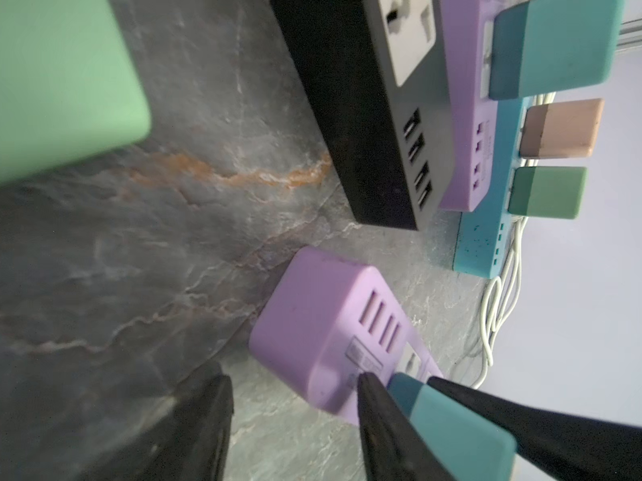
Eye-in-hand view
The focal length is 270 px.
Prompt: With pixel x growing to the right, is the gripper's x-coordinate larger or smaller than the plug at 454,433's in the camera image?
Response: smaller

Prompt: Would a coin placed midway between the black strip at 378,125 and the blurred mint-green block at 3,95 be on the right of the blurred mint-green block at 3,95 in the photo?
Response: yes

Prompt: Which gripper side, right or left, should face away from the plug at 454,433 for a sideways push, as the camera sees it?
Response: left

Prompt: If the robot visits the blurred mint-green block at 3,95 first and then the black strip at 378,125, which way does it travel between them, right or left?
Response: right

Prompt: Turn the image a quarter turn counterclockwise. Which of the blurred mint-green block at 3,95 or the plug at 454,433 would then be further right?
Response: the plug

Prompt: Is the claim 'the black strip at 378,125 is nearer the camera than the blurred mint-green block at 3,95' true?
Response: no

